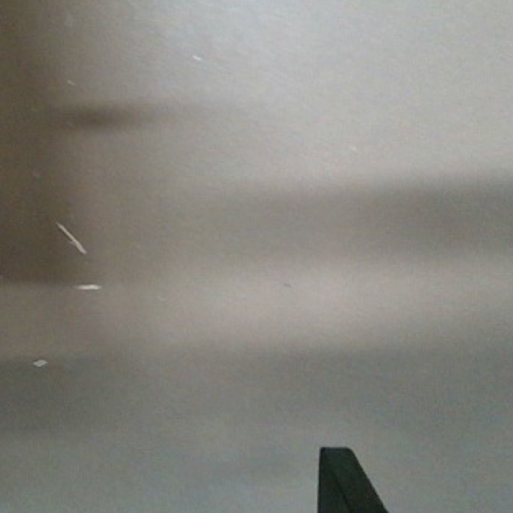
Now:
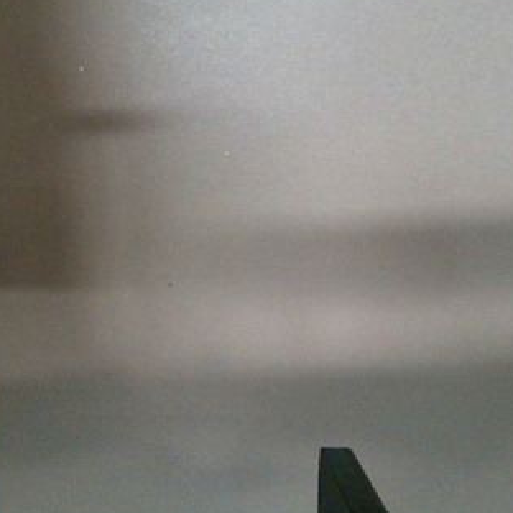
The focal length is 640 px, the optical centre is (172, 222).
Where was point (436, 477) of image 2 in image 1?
out of view
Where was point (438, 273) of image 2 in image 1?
out of view
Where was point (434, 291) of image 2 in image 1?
out of view
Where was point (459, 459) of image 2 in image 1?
out of view
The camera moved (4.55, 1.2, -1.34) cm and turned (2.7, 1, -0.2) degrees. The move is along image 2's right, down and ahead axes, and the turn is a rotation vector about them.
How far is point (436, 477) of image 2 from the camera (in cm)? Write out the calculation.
Same point in image 1: out of view, so can't triangulate
Depth ≈ 27.9 cm
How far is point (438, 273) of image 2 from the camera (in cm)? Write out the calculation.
Same point in image 1: out of view, so can't triangulate
Depth ≈ 26.1 cm
